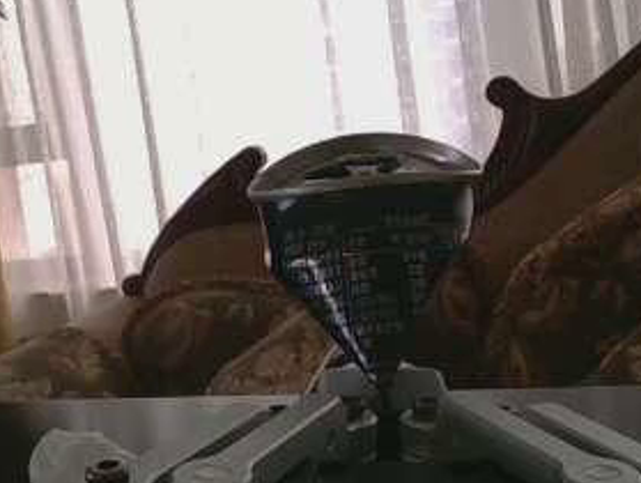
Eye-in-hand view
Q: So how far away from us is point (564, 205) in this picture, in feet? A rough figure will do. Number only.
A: 6
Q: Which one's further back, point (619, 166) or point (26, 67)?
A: point (26, 67)
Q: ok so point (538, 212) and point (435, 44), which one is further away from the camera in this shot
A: point (435, 44)
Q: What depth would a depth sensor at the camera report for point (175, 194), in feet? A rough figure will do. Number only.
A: 9
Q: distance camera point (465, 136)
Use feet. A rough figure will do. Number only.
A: 8
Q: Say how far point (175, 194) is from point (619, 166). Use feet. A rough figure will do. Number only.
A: 5
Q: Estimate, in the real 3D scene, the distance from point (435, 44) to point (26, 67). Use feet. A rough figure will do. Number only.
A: 4
